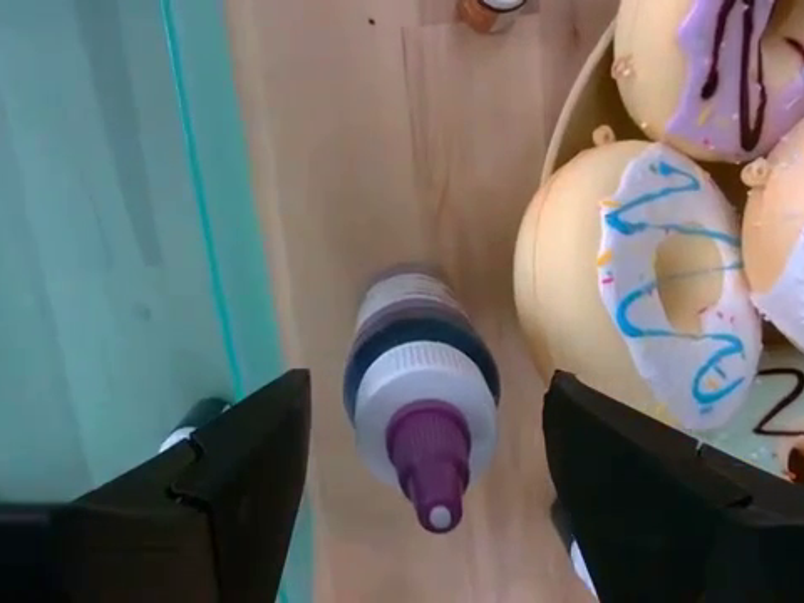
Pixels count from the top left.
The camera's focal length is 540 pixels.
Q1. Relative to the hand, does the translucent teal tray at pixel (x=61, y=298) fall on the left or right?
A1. Left, as far as I can tell.

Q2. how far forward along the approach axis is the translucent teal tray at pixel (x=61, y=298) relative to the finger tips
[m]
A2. Estimated 0.084 m.

